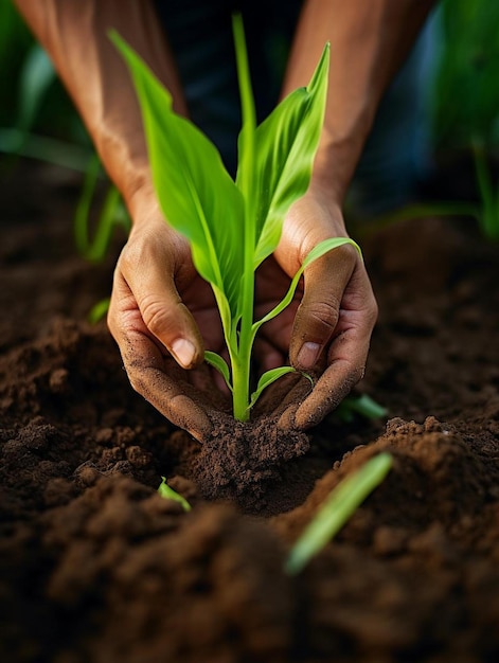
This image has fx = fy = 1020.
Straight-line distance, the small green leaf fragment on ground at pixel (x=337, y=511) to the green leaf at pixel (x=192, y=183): 7.9in.
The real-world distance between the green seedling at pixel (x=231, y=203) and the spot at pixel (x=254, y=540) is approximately 7.5in.
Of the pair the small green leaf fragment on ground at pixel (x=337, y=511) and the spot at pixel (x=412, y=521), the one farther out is the spot at pixel (x=412, y=521).
